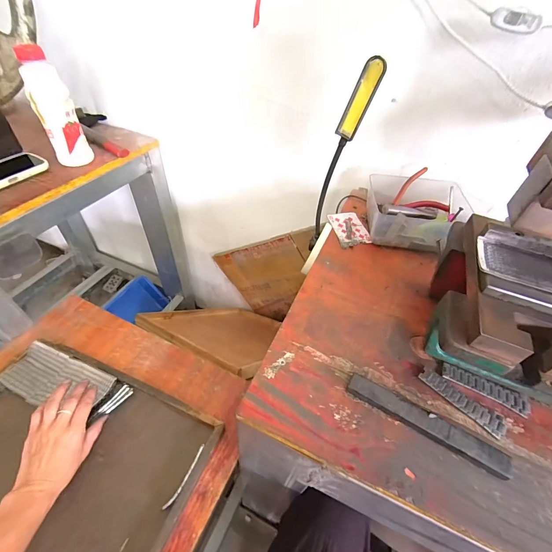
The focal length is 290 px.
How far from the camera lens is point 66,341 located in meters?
0.58

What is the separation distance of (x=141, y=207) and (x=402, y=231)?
0.74 meters

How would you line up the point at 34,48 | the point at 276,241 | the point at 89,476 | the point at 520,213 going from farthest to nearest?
the point at 276,241, the point at 34,48, the point at 89,476, the point at 520,213

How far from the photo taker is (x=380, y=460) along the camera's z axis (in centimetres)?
26.4

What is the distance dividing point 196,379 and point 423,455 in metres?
0.39

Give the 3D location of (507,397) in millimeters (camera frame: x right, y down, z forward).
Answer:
(249, 131, 312)

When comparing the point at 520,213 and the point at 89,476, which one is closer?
the point at 520,213

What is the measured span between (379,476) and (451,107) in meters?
0.54

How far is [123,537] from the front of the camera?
1.245ft

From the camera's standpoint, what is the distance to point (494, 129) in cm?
46.4

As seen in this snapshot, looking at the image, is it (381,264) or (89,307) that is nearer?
(381,264)

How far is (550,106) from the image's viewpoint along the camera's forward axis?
1.259ft

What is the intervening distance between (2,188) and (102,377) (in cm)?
39.1

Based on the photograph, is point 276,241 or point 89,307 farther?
point 276,241

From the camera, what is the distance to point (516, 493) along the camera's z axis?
254 millimetres

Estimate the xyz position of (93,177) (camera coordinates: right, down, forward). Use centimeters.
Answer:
(-38.0, -20.4, 60.2)

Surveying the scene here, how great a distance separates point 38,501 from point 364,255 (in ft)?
1.74

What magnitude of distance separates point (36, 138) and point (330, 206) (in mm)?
688

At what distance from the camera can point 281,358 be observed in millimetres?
330

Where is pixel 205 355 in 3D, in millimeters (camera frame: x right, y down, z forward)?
(-148, 168, 608)

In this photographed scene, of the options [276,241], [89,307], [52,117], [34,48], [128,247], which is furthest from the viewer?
[128,247]

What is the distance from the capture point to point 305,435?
277 mm

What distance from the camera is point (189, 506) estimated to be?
409 mm
